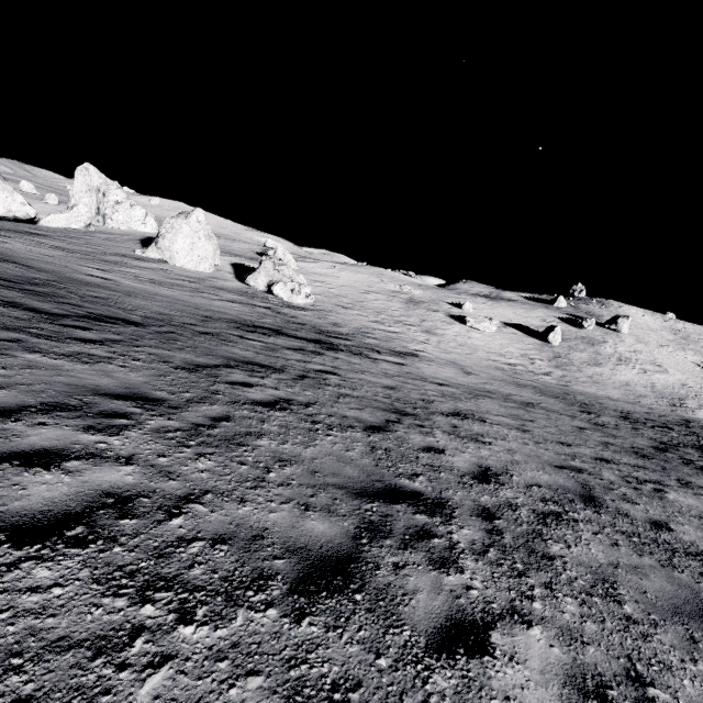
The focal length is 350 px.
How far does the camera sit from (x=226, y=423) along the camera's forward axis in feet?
17.5

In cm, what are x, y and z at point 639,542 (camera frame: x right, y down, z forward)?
(442, 292, 539)

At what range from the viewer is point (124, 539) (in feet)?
9.02

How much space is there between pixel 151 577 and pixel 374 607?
1.69 meters

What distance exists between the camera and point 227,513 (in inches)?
134

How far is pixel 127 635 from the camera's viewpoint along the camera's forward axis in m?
2.10

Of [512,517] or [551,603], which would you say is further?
[512,517]

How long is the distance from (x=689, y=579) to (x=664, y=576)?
0.45 metres

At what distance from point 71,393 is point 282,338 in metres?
9.58

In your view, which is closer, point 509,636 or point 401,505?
point 509,636

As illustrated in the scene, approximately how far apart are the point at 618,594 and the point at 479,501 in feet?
5.76

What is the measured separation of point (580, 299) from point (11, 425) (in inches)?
3442

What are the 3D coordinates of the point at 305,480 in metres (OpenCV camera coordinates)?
(-0.57, 1.62, 4.41)

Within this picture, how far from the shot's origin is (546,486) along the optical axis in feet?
21.7

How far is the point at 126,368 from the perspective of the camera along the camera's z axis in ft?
20.9

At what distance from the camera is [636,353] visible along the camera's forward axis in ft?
140

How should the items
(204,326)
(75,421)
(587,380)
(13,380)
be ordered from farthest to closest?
(587,380)
(204,326)
(13,380)
(75,421)

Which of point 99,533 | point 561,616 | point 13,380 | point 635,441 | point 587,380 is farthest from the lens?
point 587,380

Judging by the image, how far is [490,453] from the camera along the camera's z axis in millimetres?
7605

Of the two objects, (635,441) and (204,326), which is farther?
(635,441)

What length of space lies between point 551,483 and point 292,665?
248 inches

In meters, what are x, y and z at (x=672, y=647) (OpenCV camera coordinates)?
(3.06, 2.82, 3.34)

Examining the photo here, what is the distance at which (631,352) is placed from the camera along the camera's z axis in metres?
42.6
